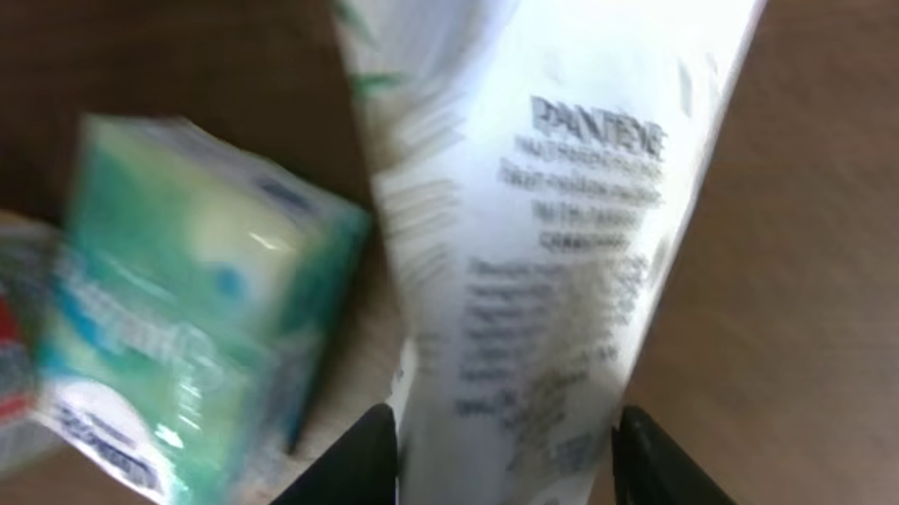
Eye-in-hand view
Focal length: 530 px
Suppose two grippers wait at opposite side edges of the image. Which one, left or right, has the longer reach to the teal tissue pack?
right
Approaching the tube to sweep it over to the teal tissue pack: come at it from the right or left, in camera terms?
right
